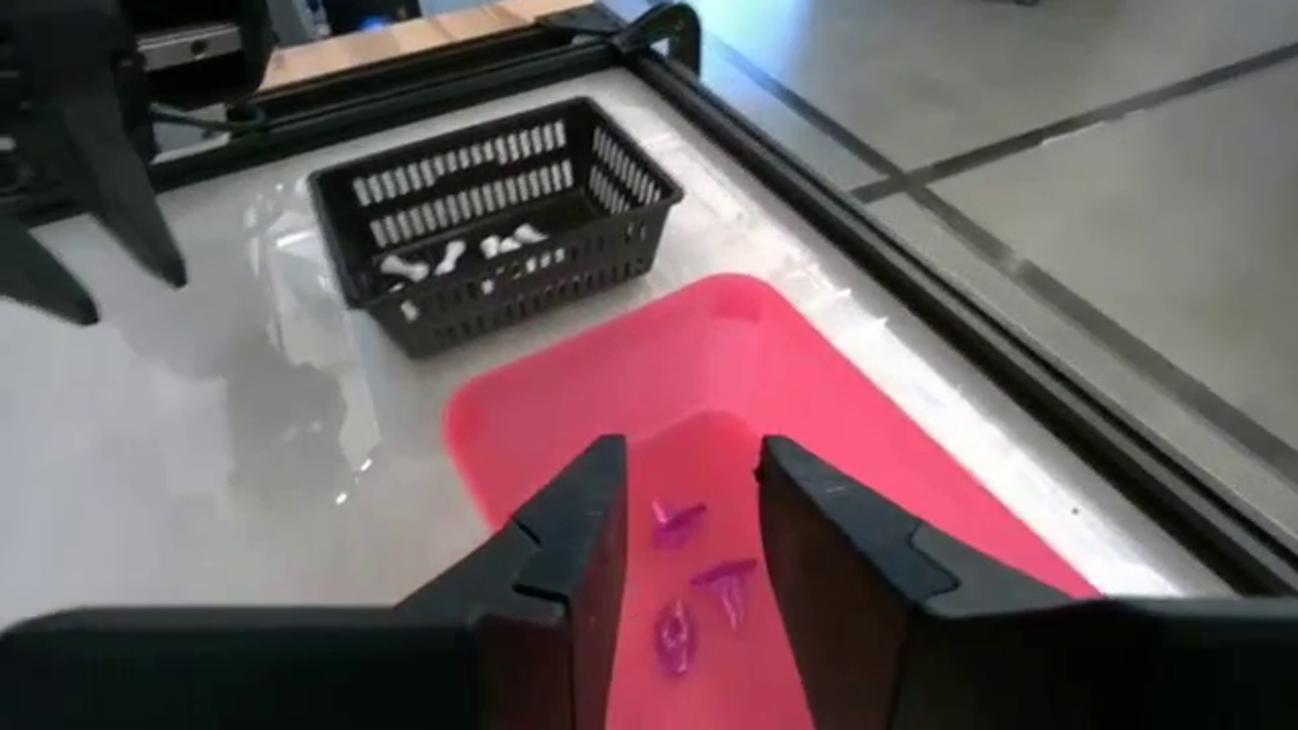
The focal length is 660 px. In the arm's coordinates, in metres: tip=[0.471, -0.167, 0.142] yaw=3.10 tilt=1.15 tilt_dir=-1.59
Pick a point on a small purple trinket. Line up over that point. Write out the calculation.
Small purple trinket: pixel (674, 627)
Spot straight below the gripper: (699, 727)
Offset right in the picture ≈ -0.006 m
Offset up in the picture ≈ 0.030 m
Picture right, in the arm's axes = (cos(yaw), sin(yaw)) = (cos(3.10), sin(3.10)) = (-0.999, 0.042)
Picture up, in the arm's axes = (-sin(yaw), cos(yaw)) = (-0.042, -0.999)
Move = offset right · picture right + offset up · picture up = -0.006 · (-0.999, 0.042) + 0.030 · (-0.042, -0.999) = (0.005, -0.030) m
Goal = tip + move = (0.471, -0.167) + (0.005, -0.030) = (0.476, -0.197) m
Length of the move = √(0.005² + (-0.030)²) = 0.030 m
Lined up before moving (within 0.02 m)? 0.030 ≥ 0.02, so no
